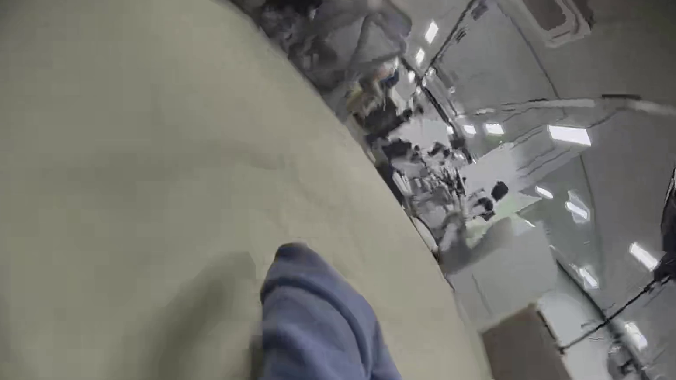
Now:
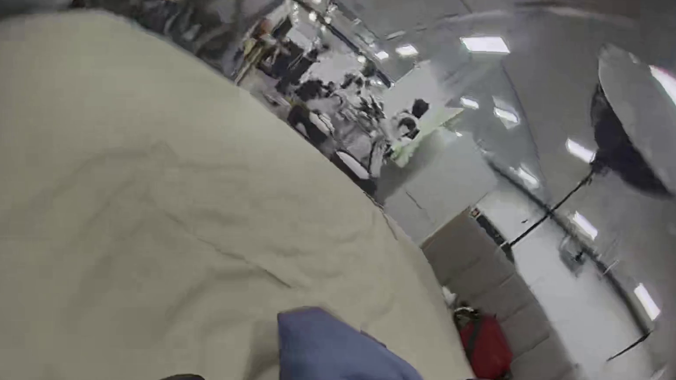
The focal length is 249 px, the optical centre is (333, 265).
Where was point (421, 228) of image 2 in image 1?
[481, 315]
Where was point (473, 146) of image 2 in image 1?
[543, 239]
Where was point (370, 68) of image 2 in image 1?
[459, 141]
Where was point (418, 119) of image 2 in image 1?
[496, 201]
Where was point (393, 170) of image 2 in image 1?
[463, 249]
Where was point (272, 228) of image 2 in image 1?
[378, 287]
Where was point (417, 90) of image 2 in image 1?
[498, 172]
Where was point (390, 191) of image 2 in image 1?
[456, 270]
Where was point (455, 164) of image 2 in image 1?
[524, 253]
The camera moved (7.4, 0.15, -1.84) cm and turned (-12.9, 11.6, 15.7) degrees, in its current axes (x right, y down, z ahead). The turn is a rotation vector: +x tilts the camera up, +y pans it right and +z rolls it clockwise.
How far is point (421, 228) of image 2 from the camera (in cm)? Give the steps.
In image 1: (481, 315)
Lens distortion: too large to triangulate
Depth ≈ 353.7 cm
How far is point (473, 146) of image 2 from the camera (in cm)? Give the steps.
In image 1: (543, 239)
Lens distortion: too large to triangulate
Depth ≈ 275.5 cm
